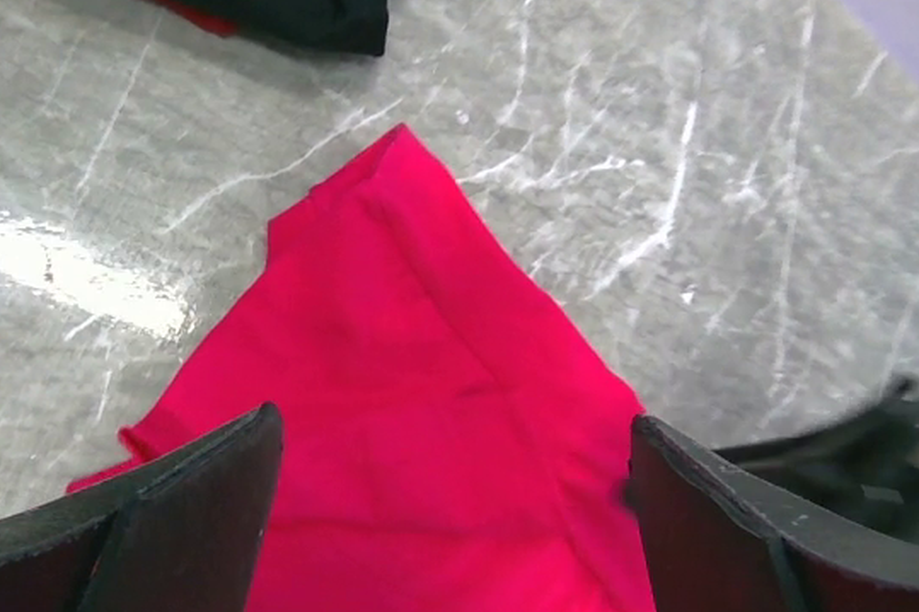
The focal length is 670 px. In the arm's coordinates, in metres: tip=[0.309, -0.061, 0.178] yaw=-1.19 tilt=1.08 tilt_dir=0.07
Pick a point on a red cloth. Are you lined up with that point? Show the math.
Red cloth: pixel (450, 594)
Where the gripper would land, going straight down: (280, 423)
Error right in the image ≈ 0.083 m
Error up in the image ≈ -0.081 m
Image right, in the arm's axes = (cos(yaw), sin(yaw)) = (cos(-1.19), sin(-1.19)) = (0.372, -0.928)
Image up, in the arm's axes = (-sin(yaw), cos(yaw)) = (0.928, 0.372)
Move = error right · image right + error up · image up = 0.083 · (0.372, -0.928) + (-0.081) · (0.928, 0.372) = (-0.044, -0.107) m
New position = tip + move = (0.309, -0.061) + (-0.044, -0.107) = (0.265, -0.168) m
Distance to move = √((-0.044)² + (-0.107)²) = 0.116 m
Lined up (within 0.02 m)? 0.116 ≥ 0.02, so no
